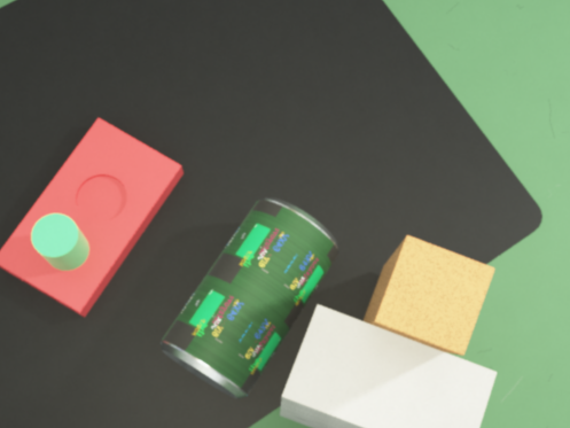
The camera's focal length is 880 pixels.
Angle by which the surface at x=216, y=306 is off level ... 20°
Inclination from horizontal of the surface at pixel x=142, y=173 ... 0°
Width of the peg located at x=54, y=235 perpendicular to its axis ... 2.9 cm
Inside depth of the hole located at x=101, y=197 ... 0.3 cm
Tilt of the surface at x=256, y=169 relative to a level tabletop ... 0°
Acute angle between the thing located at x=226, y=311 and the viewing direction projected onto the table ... 30°
